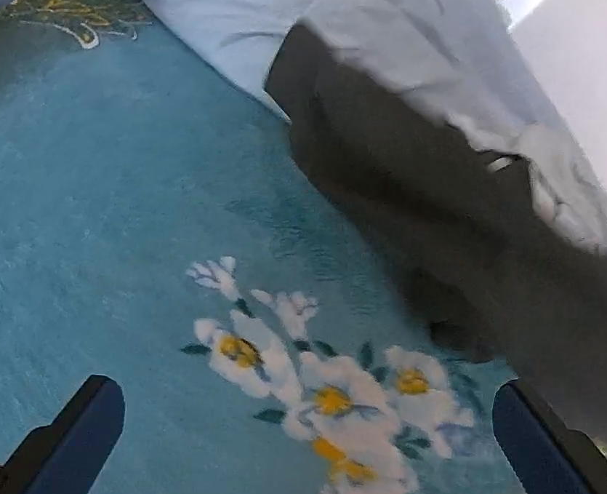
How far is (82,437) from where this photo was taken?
0.266 feet

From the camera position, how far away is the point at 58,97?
26.7 cm

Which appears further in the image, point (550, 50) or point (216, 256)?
point (550, 50)

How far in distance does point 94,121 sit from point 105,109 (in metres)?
0.01

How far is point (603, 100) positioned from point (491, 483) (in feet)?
5.28

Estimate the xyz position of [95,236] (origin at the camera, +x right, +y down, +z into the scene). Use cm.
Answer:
(-11.7, -0.6, 23.3)

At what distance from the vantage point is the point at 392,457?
26.1 cm

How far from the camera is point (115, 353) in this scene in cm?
20.4

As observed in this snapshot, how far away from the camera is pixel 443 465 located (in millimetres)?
279

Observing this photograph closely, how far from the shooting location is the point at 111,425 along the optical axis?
0.317ft

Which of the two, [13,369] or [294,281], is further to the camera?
[294,281]

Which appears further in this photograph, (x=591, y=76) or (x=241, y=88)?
(x=591, y=76)

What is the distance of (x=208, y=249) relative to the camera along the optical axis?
27.6cm

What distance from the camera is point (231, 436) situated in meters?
0.21

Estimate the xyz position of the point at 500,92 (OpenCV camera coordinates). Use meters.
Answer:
(0.423, -0.332, 0.854)

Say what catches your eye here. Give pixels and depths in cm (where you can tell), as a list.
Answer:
- dark grey garment [479,231]
- teal flowered blanket [20,260]: 19.7 cm

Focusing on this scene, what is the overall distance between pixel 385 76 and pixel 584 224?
267mm

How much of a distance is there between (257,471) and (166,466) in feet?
0.16
